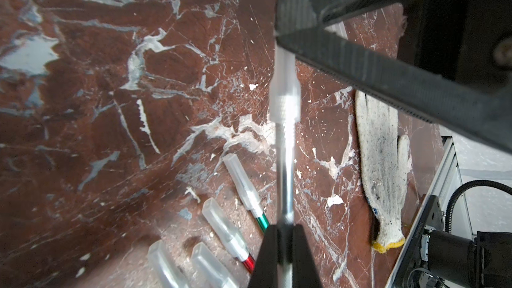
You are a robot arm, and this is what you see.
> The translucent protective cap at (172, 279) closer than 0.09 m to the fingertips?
Yes
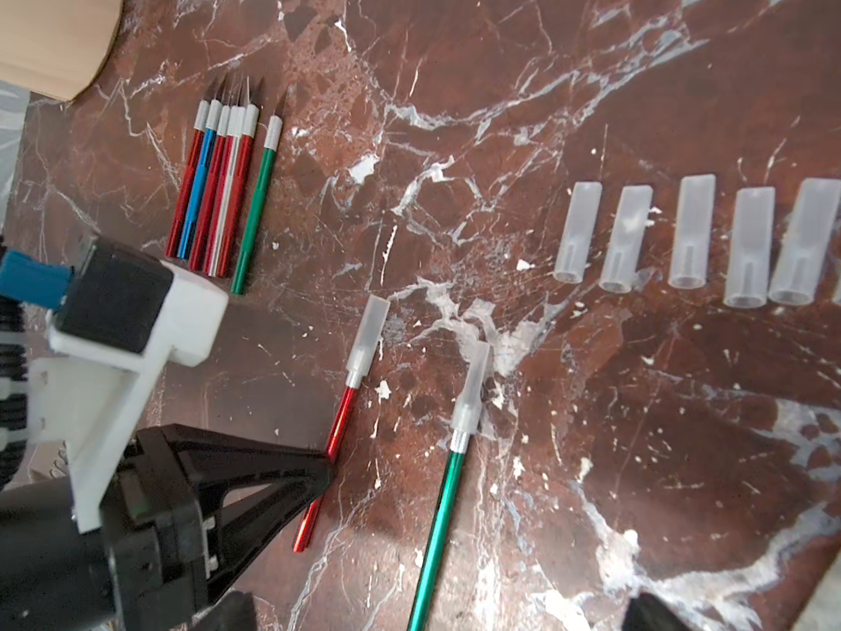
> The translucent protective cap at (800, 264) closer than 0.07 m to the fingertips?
No
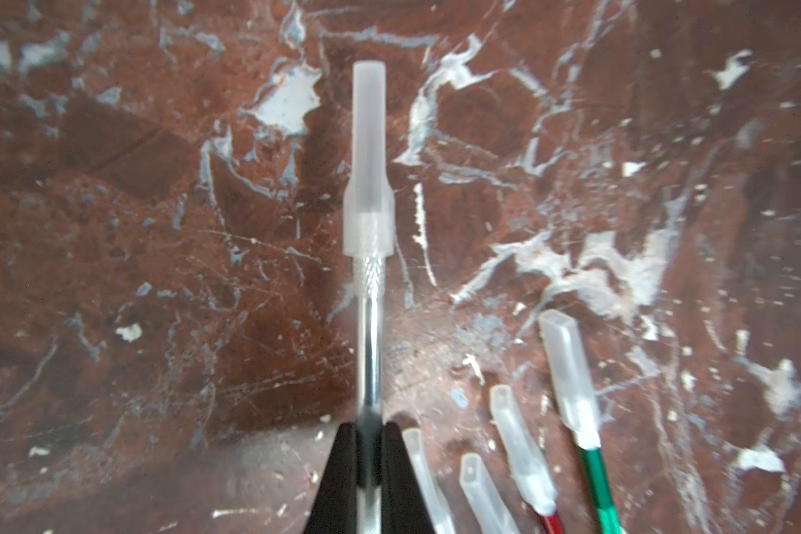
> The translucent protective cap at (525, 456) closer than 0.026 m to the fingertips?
No
